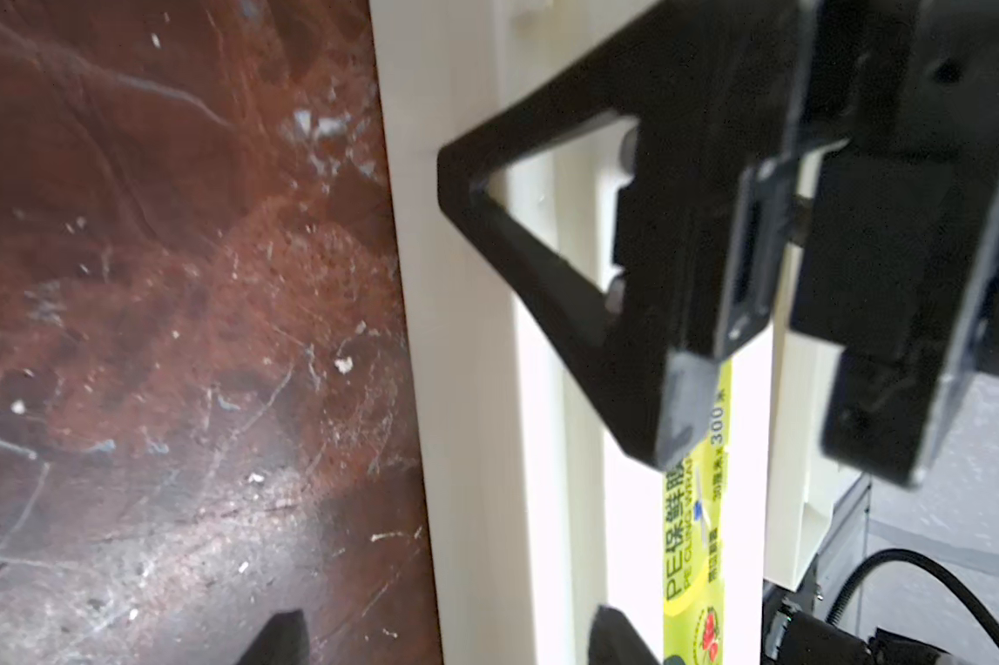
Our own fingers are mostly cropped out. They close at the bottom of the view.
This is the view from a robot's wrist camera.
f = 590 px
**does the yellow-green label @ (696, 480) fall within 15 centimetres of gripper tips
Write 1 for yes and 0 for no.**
1

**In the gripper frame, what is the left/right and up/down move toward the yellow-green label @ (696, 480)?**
right: 7.5 centimetres, then down: 3.4 centimetres

